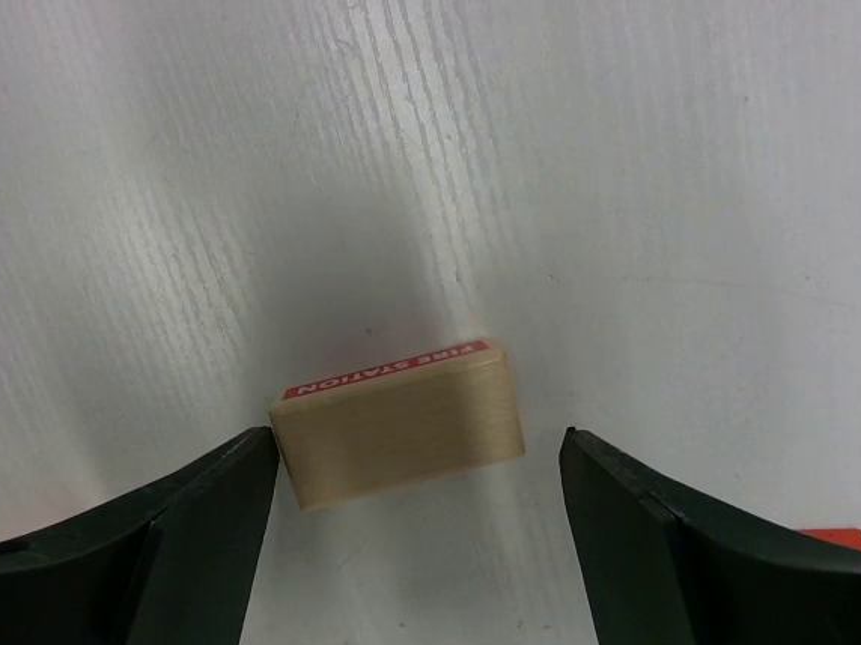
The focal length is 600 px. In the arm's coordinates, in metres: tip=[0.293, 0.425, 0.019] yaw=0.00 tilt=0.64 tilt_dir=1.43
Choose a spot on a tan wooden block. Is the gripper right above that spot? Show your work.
Tan wooden block: pixel (398, 426)
Going straight down, the gripper lands at: (414, 441)
Error right in the image ≈ -0.005 m
Error up in the image ≈ 0.005 m
Image right, in the arm's axes = (cos(yaw), sin(yaw)) = (cos(0.00), sin(0.00)) = (1.000, 0.000)
Image up, in the arm's axes = (-sin(yaw), cos(yaw)) = (0.000, 1.000)
Move = error right × image right + error up × image up = -0.005 × (1.000, 0.000) + 0.005 × (0.000, 1.000) = (-0.005, 0.005) m
Target = tip + move = (0.293, 0.425) + (-0.005, 0.005) = (0.288, 0.430) m
Length of the move = √((-0.005)² + 0.005²) = 0.007 m
Lined up (within 0.02 m)? 0.007 < 0.02, so yes
